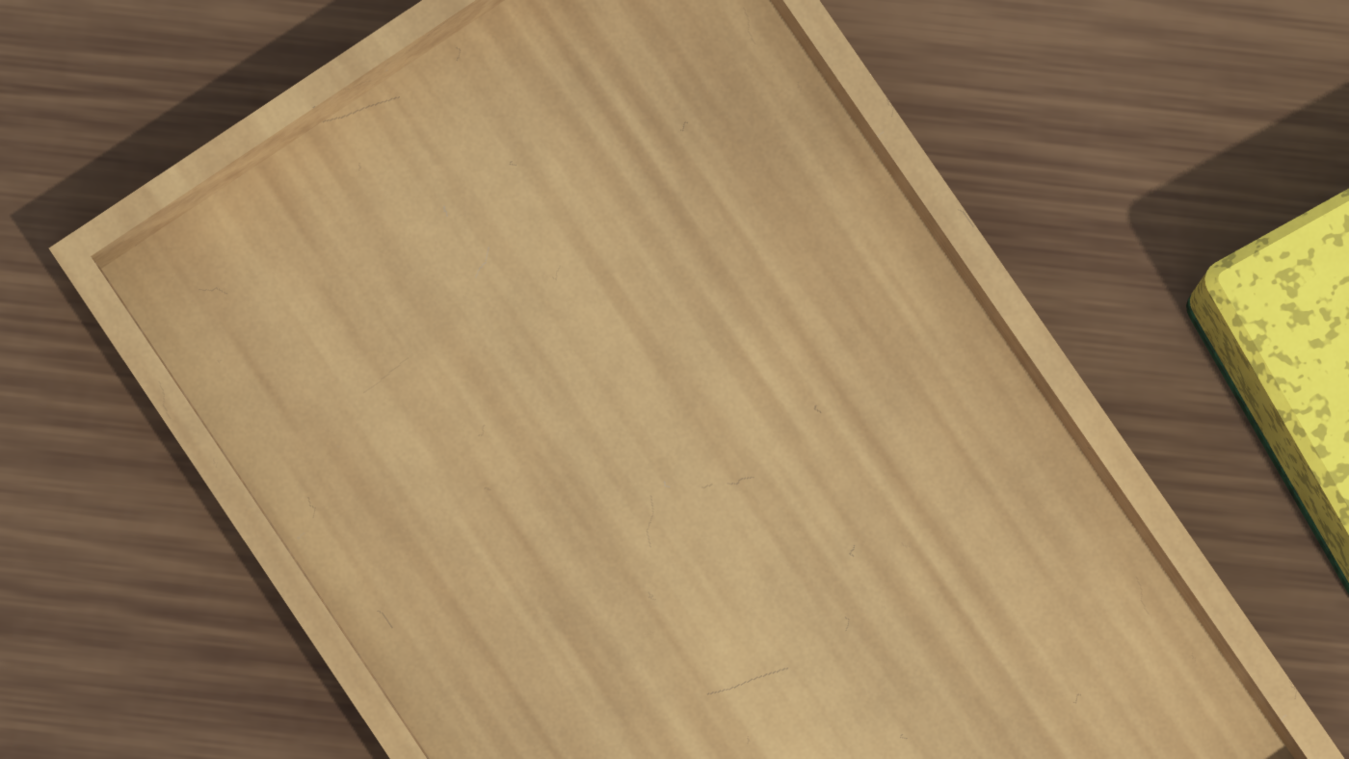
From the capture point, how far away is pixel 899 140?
0.858 meters

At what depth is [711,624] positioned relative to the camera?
86.3 cm

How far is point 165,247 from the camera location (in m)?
0.872

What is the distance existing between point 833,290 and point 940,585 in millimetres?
54

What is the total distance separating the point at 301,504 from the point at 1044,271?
13.5 cm

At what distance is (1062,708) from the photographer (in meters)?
0.861

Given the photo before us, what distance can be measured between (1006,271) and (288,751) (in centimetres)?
14.8

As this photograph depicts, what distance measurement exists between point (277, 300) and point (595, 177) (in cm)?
5.9

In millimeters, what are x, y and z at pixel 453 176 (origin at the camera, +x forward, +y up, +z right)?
(873, 35, -38)

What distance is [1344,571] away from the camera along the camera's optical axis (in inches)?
33.71

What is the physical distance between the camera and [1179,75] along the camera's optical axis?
87.7cm

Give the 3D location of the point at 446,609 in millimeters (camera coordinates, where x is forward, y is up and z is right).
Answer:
(864, -39, -39)

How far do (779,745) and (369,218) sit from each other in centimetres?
11.6

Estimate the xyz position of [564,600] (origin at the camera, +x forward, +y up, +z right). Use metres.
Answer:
(0.864, -0.038, -0.019)

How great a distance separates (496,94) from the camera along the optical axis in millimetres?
874

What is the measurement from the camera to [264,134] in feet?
2.817

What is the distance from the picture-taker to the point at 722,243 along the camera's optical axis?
871 mm
